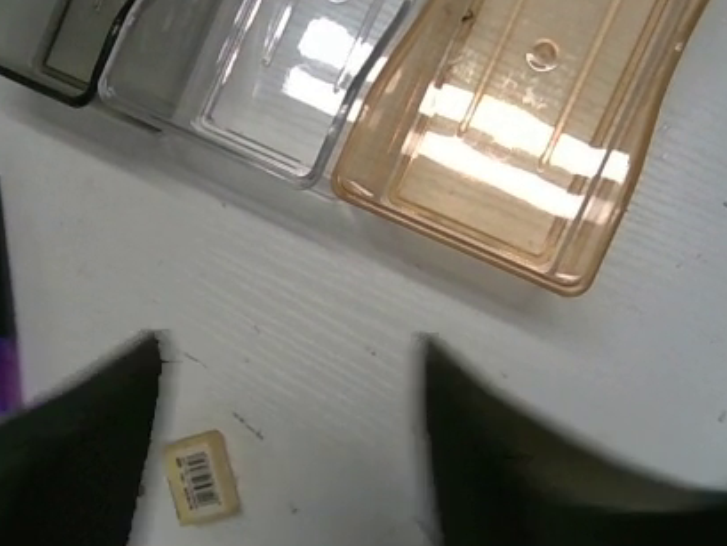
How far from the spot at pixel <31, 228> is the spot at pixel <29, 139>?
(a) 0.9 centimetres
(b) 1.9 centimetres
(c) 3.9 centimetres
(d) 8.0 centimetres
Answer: c
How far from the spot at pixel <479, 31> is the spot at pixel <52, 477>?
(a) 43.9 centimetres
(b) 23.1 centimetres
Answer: b
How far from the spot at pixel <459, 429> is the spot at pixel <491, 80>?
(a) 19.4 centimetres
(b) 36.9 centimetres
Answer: a
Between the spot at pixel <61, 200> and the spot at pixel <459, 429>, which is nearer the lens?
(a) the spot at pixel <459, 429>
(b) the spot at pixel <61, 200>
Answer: a
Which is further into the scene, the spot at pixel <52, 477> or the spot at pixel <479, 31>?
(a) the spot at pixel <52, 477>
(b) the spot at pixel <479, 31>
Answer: b
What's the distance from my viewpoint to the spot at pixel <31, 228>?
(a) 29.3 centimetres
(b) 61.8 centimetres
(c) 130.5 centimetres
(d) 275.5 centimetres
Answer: a
